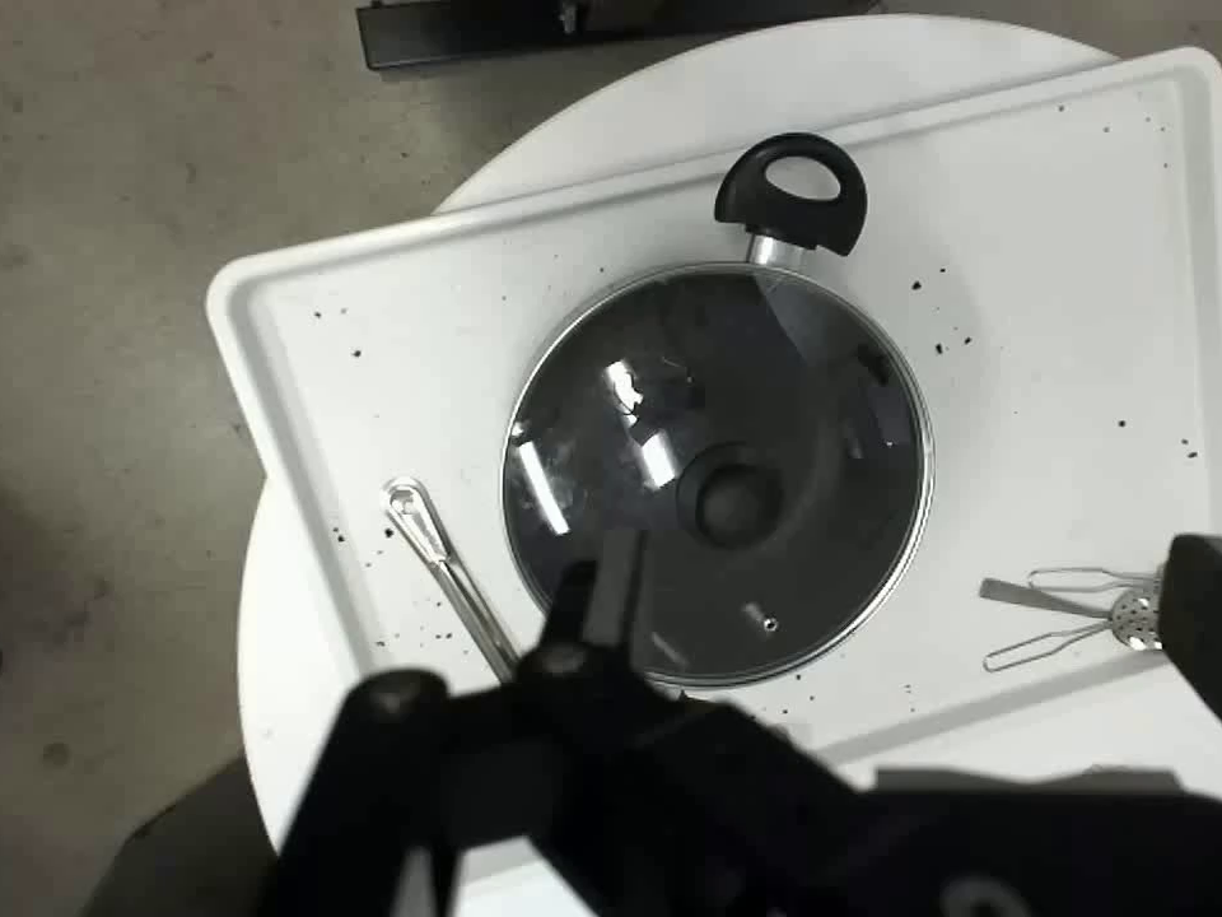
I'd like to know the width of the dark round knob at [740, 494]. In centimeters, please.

4.8 centimeters

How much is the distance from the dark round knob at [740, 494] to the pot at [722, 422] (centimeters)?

5.4 centimeters

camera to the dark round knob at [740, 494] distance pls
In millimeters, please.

522 millimeters

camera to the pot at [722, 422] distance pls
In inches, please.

21.8 inches

